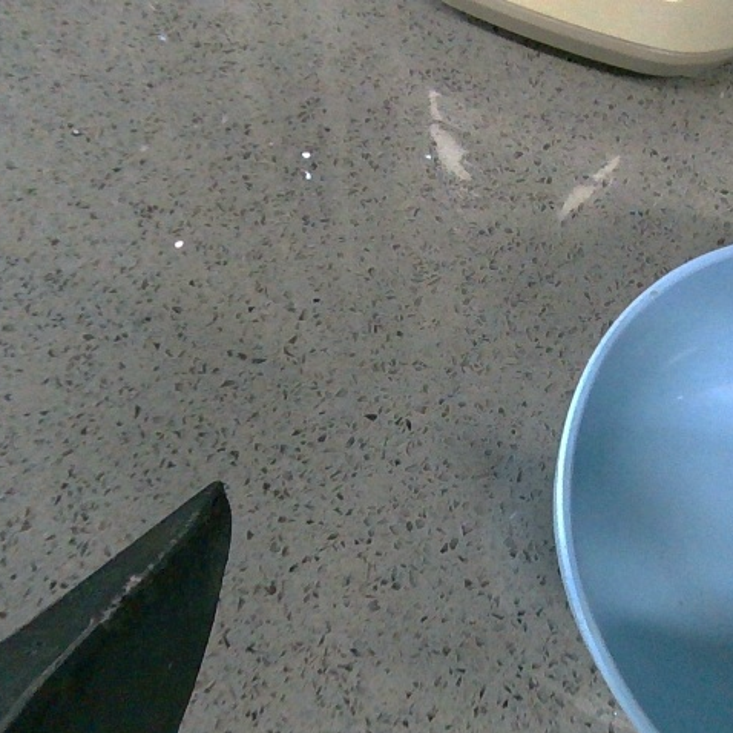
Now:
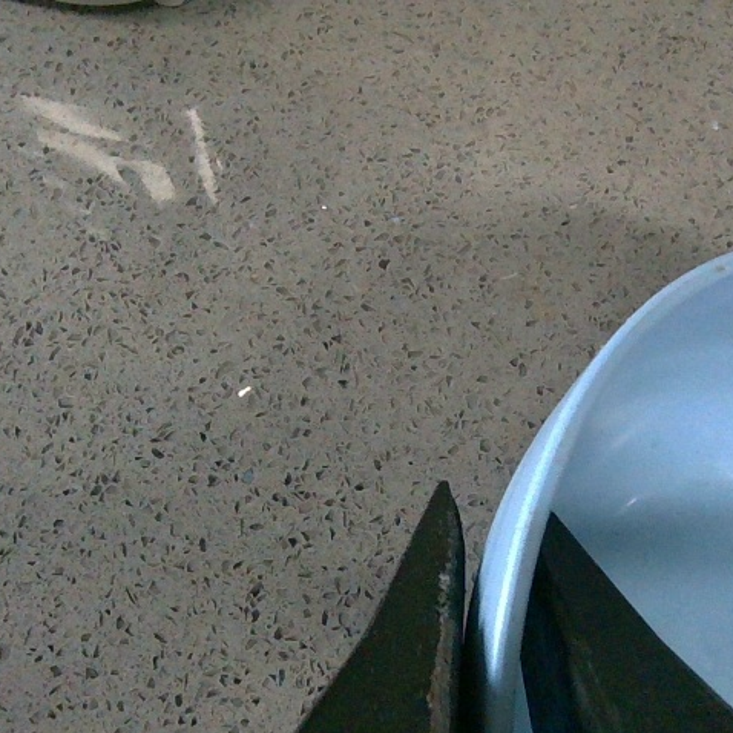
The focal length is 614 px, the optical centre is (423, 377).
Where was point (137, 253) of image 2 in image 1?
hidden
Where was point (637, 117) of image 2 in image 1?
out of view
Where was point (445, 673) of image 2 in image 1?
on the gripper
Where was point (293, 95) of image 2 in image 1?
out of view
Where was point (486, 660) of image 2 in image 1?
moved
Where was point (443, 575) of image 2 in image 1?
on the gripper
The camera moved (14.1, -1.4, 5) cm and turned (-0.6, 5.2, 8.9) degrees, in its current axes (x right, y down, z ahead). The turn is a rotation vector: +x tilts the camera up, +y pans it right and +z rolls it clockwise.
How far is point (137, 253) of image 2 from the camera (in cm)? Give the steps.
Match in image 1: hidden, so can't triangulate
Depth by eye ≈ 16.2 cm
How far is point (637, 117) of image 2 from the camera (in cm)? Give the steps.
Match in image 1: out of view, so can't triangulate
Depth by eye ≈ 19.0 cm
